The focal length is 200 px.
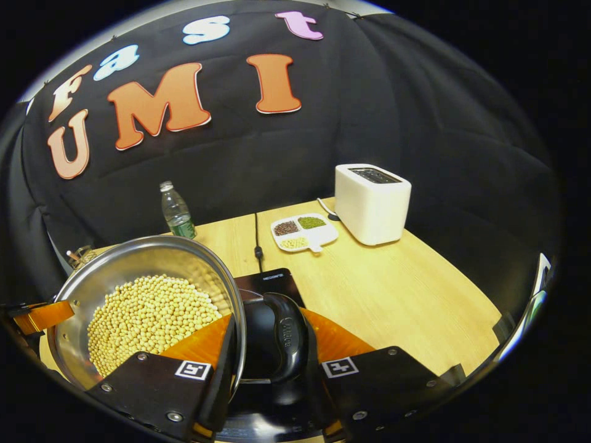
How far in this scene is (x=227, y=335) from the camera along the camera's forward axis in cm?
9.3

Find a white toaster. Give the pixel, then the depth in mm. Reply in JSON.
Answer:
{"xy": [372, 203], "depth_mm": 371}

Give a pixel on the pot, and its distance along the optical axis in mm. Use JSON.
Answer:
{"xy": [139, 261], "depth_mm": 191}

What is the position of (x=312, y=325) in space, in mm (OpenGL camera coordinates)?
(13, -73, -108)

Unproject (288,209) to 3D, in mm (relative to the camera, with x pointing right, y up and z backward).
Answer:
(-23, 45, -652)

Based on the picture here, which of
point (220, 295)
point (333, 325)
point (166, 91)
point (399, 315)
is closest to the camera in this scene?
point (333, 325)

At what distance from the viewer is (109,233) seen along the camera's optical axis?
577mm

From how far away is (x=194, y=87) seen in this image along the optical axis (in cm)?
42.7

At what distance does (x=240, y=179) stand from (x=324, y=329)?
2.119 feet

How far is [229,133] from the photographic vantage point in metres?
0.566

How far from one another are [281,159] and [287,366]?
67.8 centimetres

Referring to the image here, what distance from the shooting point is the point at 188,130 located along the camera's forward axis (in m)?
0.510

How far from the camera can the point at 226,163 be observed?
24.33 inches

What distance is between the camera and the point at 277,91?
20.97 inches

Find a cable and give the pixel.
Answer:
[256, 237]

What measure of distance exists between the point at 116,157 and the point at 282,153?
62.4 cm

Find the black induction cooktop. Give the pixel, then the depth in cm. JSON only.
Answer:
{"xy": [268, 280], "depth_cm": 30.9}

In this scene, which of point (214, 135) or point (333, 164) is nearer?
point (214, 135)

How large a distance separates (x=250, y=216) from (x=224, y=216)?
144 millimetres

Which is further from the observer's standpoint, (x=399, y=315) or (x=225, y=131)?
(x=225, y=131)

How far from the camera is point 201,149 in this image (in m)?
0.565
